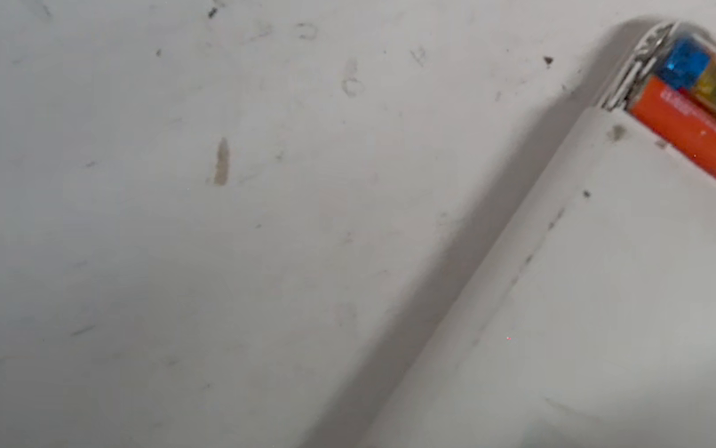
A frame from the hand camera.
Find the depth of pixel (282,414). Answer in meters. Pixel (282,414) sits about 0.117m away.
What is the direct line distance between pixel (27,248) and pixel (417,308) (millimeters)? roughly 71mm
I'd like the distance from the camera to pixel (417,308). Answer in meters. Close to 0.115m.
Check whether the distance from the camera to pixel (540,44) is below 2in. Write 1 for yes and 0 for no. 0
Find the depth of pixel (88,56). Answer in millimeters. 133mm.
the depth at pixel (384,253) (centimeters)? Its depth is about 11.7cm.
